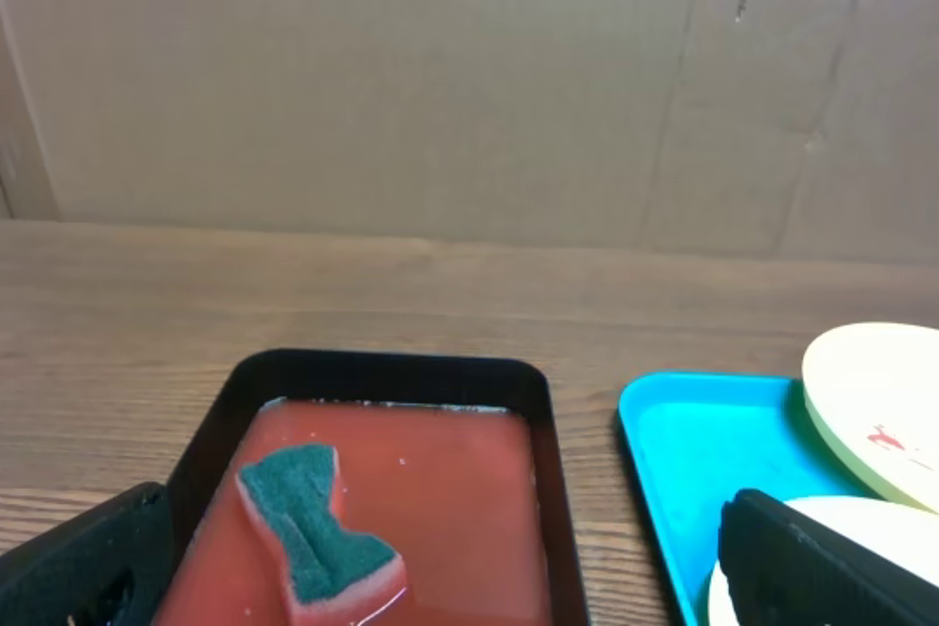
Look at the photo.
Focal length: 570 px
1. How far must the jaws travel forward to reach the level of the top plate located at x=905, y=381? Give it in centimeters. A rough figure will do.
25 centimeters more.
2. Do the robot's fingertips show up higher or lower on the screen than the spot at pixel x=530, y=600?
The robot's fingertips are higher in the image.
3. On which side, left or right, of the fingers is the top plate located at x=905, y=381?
Right for the top plate located at x=905, y=381.
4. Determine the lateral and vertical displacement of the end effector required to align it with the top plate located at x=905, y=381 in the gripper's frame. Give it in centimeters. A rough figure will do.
It's 31 centimeters right and 14 centimeters down.
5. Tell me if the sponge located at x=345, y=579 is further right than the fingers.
no
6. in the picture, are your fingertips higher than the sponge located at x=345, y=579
Yes.
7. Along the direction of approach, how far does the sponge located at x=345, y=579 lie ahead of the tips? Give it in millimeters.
Something like 88 millimeters.
